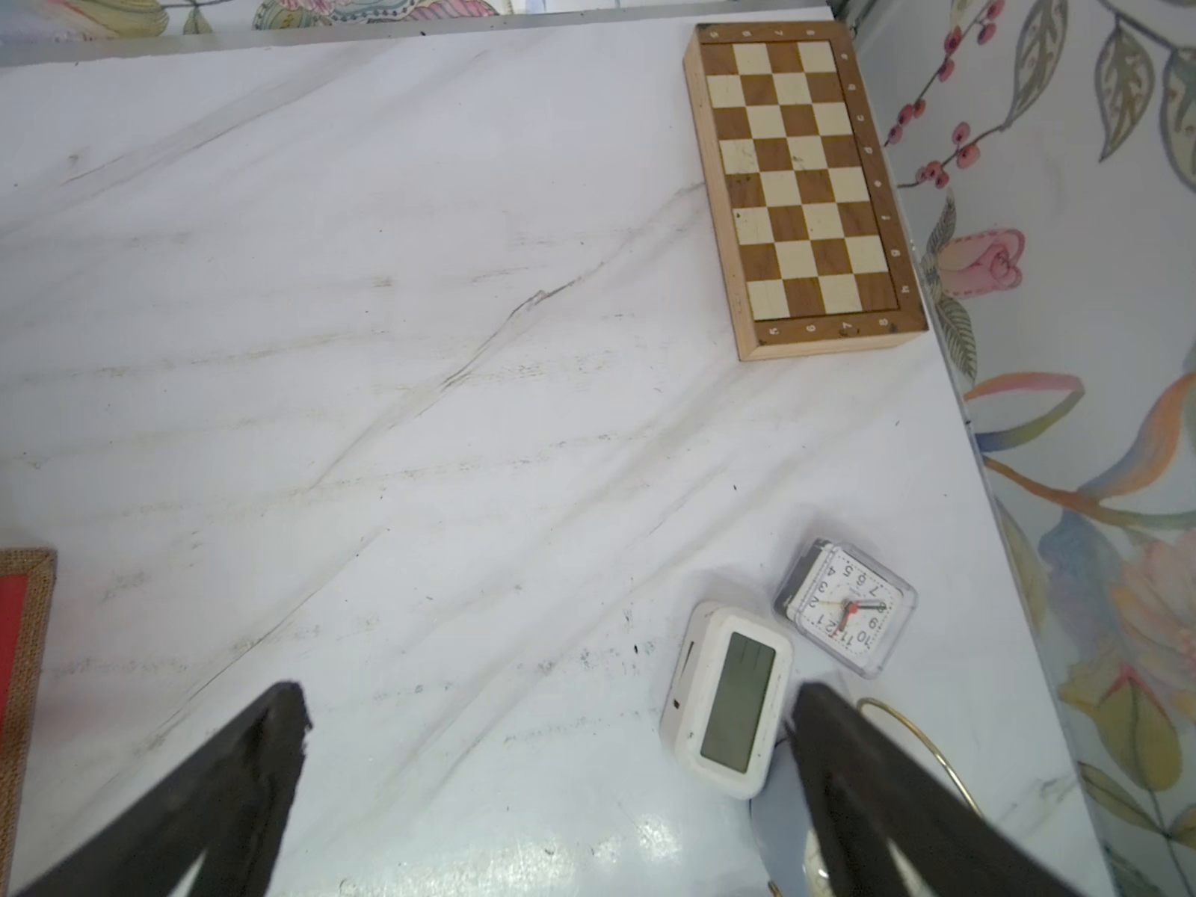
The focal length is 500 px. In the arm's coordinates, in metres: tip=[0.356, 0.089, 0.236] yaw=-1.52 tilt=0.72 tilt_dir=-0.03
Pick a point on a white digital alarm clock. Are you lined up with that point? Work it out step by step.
White digital alarm clock: at (734, 664)
Going straight down, the gripper lands at: (521, 614)
Error right in the image: about 0.120 m
Error up in the image: about -0.021 m
Image right, in the arm's axes = (cos(yaw), sin(yaw)) = (cos(-1.52), sin(-1.52)) = (0.051, -0.999)
Image up, in the arm's axes = (-sin(yaw), cos(yaw)) = (0.999, 0.051)
Move = error right * image right + error up * image up = 0.120 * (0.051, -0.999) + (-0.021) * (0.999, 0.051) = (-0.015, -0.121) m
Goal = tip + move = (0.356, 0.089) + (-0.015, -0.121) = (0.341, -0.032) m
Distance to move = sqrt((-0.015)^2 + (-0.121)^2) = 0.122 m
Lined up (within 0.02 m)? 0.122 >= 0.02, so no
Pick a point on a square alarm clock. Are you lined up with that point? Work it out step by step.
Square alarm clock: at (848, 602)
Going straight down, the gripper lands at: (521, 614)
Error right in the image: about 0.194 m
Error up in the image: about 0.010 m
Image right, in the arm's axes = (cos(yaw), sin(yaw)) = (cos(-1.52), sin(-1.52)) = (0.051, -0.999)
Image up, in the arm's axes = (-sin(yaw), cos(yaw)) = (0.999, 0.051)
Move = error right * image right + error up * image up = 0.194 * (0.051, -0.999) + 0.010 * (0.999, 0.051) = (0.020, -0.193) m
Goal = tip + move = (0.356, 0.089) + (0.020, -0.193) = (0.376, -0.104) m
Distance to move = sqrt(0.020^2 + (-0.193)^2) = 0.194 m
Lined up (within 0.02 m)? 0.194 >= 0.02, so no
